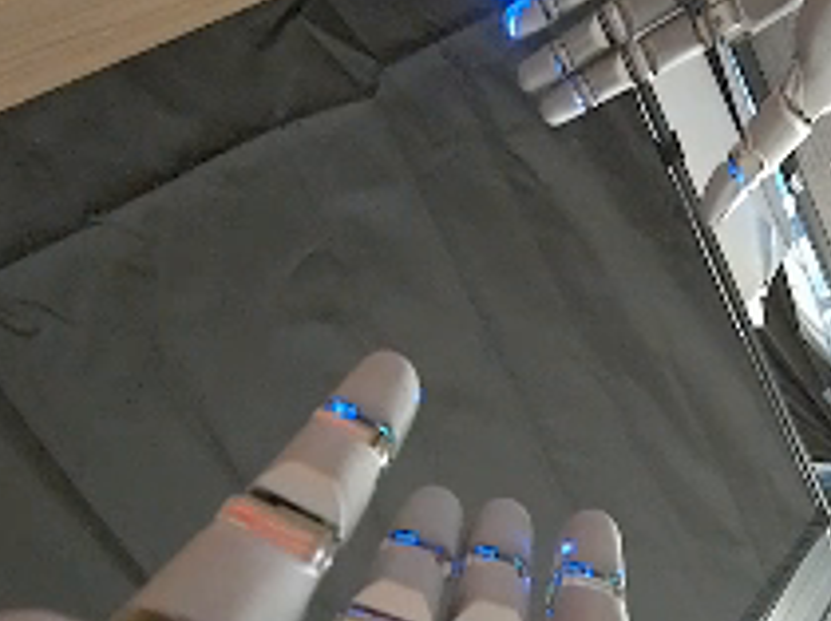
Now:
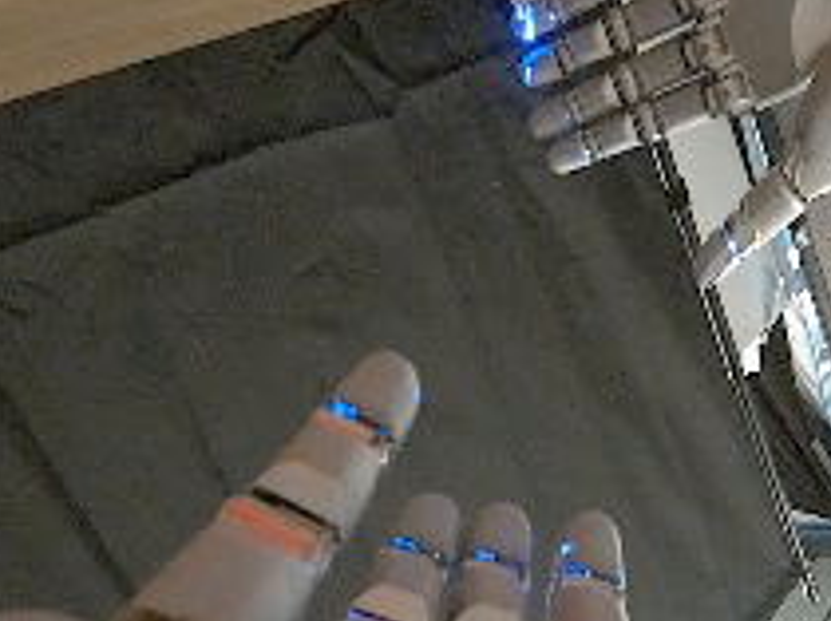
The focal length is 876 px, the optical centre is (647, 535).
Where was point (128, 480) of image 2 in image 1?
[148, 491]
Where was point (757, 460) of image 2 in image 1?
[773, 411]
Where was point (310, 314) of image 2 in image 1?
[312, 306]
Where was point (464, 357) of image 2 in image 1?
[470, 335]
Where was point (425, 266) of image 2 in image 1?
[422, 246]
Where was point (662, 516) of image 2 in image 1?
[682, 476]
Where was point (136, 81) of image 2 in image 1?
[114, 84]
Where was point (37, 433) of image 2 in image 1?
[53, 451]
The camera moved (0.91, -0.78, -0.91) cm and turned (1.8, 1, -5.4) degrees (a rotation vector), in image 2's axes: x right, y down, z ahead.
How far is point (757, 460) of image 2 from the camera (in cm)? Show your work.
In image 1: (773, 411)
Lens distortion: small, but non-square pixels can throw off triangulation
Depth ≈ 126.3 cm
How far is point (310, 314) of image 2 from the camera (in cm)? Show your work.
In image 1: (312, 306)
Lens distortion: small, but non-square pixels can throw off triangulation
Depth ≈ 80.5 cm
